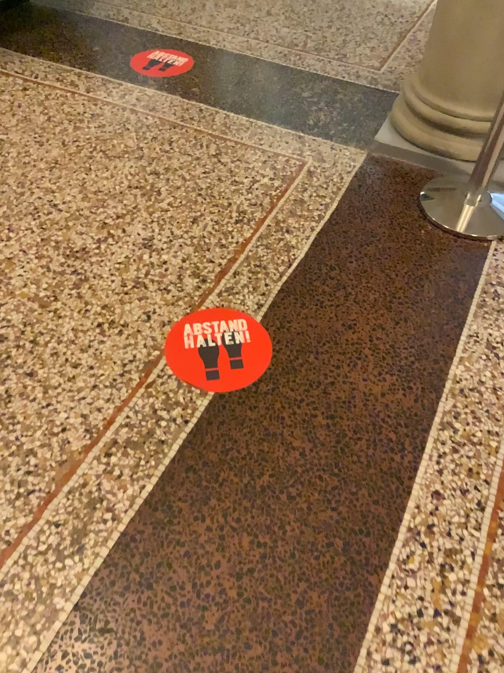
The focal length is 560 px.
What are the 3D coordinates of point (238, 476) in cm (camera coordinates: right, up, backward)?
(-3, -34, -131)

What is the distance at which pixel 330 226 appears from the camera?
6.32 feet

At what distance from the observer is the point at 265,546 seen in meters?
1.20

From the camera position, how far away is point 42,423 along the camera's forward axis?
4.51ft

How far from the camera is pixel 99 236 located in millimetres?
1837

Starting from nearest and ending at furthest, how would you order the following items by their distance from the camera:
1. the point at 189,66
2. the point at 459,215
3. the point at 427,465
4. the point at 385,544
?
the point at 385,544
the point at 427,465
the point at 459,215
the point at 189,66

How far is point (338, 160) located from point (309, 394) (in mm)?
1127

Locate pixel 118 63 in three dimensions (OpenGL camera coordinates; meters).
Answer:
(-0.63, 1.27, -2.67)

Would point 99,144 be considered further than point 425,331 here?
Yes

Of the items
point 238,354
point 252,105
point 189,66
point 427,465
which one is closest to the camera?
point 427,465

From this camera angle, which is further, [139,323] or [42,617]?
[139,323]

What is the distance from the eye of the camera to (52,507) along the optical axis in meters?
1.24

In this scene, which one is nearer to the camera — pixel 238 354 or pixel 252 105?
pixel 238 354

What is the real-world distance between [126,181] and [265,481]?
1260 mm

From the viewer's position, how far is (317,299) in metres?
1.69

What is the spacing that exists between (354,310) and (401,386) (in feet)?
0.94

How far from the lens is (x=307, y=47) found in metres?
2.88

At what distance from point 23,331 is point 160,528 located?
704 millimetres

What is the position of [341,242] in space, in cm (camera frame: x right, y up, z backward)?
(30, 29, -187)

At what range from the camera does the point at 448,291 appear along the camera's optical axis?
1.73 metres

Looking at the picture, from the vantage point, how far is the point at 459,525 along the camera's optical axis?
4.11ft

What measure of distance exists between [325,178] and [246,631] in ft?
5.13

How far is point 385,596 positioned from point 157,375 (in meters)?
0.75
